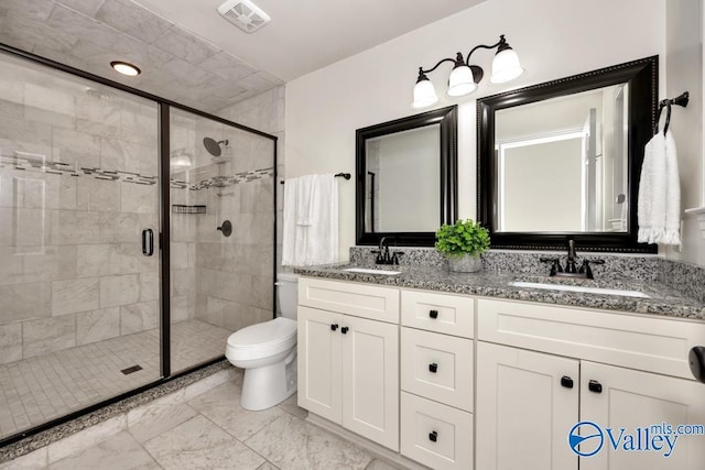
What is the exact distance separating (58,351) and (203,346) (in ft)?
3.59

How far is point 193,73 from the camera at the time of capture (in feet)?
7.74

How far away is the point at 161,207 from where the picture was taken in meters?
1.95

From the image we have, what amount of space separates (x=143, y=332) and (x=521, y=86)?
3.29 m

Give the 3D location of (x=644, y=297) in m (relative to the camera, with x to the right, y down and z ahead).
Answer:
(0.91, 0.20, 0.90)

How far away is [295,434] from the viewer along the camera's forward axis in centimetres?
154

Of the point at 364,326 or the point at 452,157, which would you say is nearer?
the point at 364,326

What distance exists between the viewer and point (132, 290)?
258 cm

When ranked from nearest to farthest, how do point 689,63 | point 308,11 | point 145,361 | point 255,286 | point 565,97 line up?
point 689,63 → point 565,97 → point 308,11 → point 145,361 → point 255,286

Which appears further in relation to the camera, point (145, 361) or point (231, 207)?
point (231, 207)

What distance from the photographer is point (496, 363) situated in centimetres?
104

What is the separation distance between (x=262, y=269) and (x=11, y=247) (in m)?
1.68

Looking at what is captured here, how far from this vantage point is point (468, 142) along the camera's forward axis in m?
1.64

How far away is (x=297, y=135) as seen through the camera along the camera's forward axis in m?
2.45

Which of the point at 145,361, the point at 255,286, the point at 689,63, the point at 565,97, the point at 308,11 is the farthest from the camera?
the point at 255,286

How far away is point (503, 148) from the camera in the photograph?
5.04 ft

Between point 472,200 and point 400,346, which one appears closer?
point 400,346

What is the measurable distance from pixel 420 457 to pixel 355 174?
5.40ft

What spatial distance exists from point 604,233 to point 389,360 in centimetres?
113

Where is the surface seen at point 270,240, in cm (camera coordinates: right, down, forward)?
(-74, 5, 262)

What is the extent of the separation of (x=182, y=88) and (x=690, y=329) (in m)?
3.44

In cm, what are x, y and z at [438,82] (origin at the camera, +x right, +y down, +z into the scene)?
(52, -93, 174)

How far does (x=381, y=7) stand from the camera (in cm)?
166
